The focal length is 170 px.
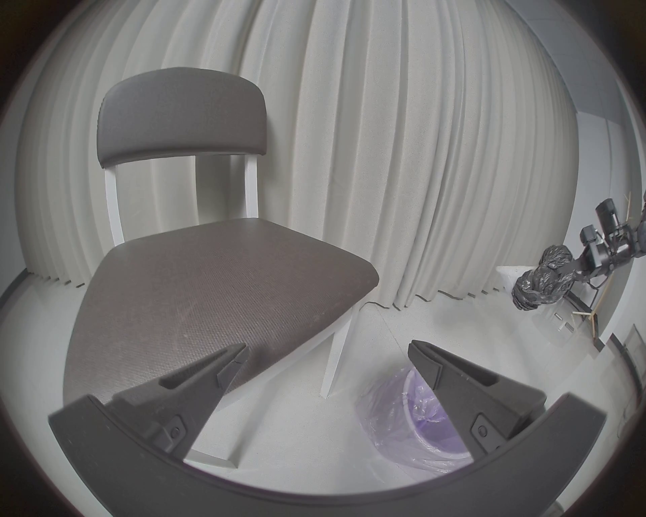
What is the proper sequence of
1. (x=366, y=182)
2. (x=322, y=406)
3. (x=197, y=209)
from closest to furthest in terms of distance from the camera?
(x=322, y=406) < (x=197, y=209) < (x=366, y=182)

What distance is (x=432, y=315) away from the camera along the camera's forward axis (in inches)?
31.48

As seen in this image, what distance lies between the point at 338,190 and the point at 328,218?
0.341ft

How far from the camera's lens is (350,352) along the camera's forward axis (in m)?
0.60

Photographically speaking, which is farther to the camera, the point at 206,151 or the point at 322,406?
the point at 322,406

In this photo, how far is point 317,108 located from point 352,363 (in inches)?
32.71

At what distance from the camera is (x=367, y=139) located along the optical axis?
1.661 ft

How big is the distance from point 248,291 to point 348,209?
55.9cm

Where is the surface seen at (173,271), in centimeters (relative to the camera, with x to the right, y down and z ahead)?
(-18.6, 1.6, 17.5)

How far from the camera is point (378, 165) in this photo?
0.53 metres

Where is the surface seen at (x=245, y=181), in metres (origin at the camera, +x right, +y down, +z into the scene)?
(-0.212, -0.212, 0.429)

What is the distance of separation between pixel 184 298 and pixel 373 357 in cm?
63.4

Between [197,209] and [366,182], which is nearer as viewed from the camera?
[197,209]

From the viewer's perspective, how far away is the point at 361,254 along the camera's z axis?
0.66 meters

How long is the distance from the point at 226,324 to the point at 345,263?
0.17 metres

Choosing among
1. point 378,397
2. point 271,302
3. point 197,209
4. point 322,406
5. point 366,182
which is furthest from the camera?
point 366,182

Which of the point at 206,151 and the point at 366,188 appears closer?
the point at 206,151

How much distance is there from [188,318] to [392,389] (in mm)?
364

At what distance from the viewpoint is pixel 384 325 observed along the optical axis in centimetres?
72.8

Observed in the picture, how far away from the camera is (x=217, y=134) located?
29.3 centimetres

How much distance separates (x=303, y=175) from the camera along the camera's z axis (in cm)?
55.0

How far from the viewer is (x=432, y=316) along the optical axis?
799 mm

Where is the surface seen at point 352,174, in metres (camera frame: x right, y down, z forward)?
(0.109, -0.305, 0.592)
